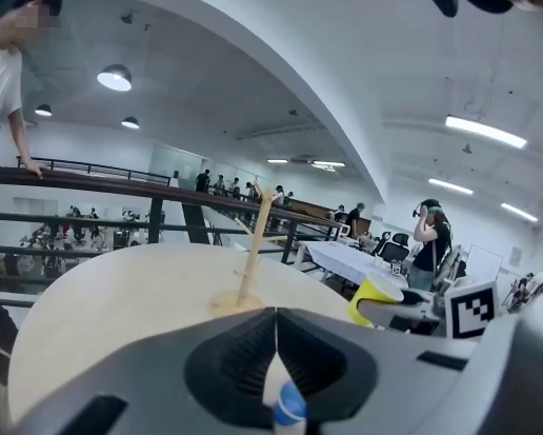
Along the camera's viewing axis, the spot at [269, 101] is 336 centimeters out.
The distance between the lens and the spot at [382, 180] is 363 centimeters.
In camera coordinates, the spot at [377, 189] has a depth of 345 centimeters.
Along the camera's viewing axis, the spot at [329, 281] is 247 centimeters out.
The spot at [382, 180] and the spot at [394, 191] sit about 143 centimeters from each other.
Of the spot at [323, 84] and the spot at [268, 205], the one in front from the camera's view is the spot at [268, 205].
